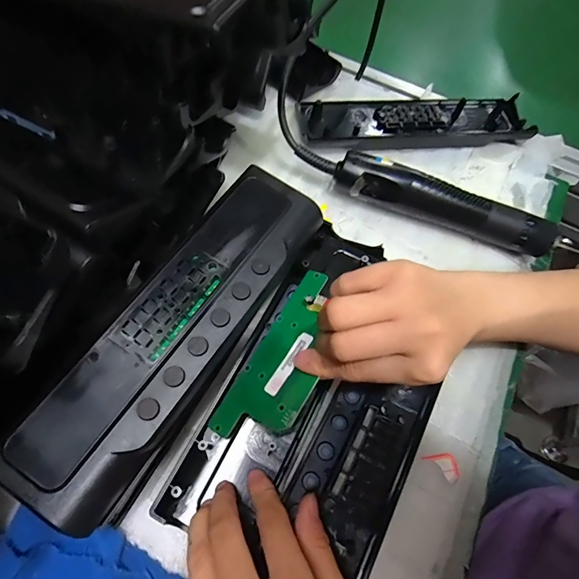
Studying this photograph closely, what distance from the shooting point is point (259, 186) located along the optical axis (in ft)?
0.894

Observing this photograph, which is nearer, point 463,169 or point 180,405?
point 180,405

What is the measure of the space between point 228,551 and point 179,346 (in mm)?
112

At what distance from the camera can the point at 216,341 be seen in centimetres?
22.4

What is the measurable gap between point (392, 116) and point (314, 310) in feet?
0.823

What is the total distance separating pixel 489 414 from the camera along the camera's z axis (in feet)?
0.950

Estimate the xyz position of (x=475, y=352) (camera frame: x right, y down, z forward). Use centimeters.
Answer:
(15.1, 5.2, 30.5)

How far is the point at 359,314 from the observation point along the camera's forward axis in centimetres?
20.2

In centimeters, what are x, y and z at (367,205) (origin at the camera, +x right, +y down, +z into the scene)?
(7.3, -7.8, 35.5)

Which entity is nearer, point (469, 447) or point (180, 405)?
point (180, 405)

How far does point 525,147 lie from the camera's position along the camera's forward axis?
409 millimetres

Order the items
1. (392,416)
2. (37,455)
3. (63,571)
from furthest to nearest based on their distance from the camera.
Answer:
1. (392,416)
2. (63,571)
3. (37,455)

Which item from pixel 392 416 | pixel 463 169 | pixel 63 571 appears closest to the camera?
pixel 63 571

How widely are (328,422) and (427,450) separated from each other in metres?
0.076

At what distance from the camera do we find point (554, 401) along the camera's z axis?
0.961 metres

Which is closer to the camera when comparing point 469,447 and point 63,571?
point 63,571

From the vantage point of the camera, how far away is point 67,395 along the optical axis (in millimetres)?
200

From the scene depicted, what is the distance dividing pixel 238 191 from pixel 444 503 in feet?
0.858

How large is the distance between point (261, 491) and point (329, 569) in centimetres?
5.6

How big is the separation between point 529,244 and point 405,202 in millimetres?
113

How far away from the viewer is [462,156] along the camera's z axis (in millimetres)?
398

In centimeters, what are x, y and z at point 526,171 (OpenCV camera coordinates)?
(24.4, -12.1, 39.4)

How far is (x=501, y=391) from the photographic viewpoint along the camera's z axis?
298 mm
